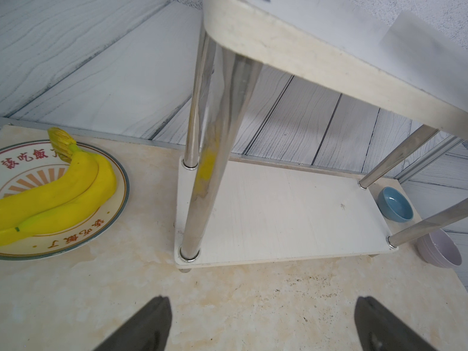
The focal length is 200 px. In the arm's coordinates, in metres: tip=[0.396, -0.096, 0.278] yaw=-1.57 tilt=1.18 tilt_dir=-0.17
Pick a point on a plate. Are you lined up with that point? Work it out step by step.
Plate: pixel (25, 165)
Going straight down, the gripper lands at: (187, 342)
Gap right in the image: about -0.294 m
Gap up in the image: about 0.205 m
Image right, in the arm's axes = (cos(yaw), sin(yaw)) = (cos(-1.57), sin(-1.57)) = (0.001, -1.000)
Image up, in the arm's axes = (-sin(yaw), cos(yaw)) = (1.000, 0.001)
Move = gap right * image right + gap up * image up = -0.294 * (0.001, -1.000) + 0.205 * (1.000, 0.001) = (0.205, 0.294) m
New position = tip + move = (0.396, -0.096) + (0.205, 0.294) = (0.601, 0.198) m
Length of the move = sqrt(0.205^2 + 0.294^2) = 0.358 m
Lined up (within 0.02 m)? 0.358 >= 0.02, so no
